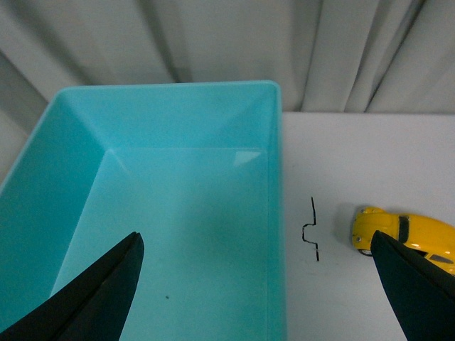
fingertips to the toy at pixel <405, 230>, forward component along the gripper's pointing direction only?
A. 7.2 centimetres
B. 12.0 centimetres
B
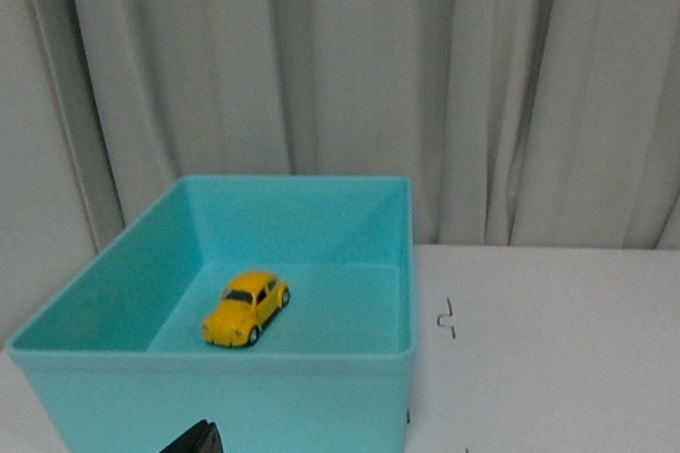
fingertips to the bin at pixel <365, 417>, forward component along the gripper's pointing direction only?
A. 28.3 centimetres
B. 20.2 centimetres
B
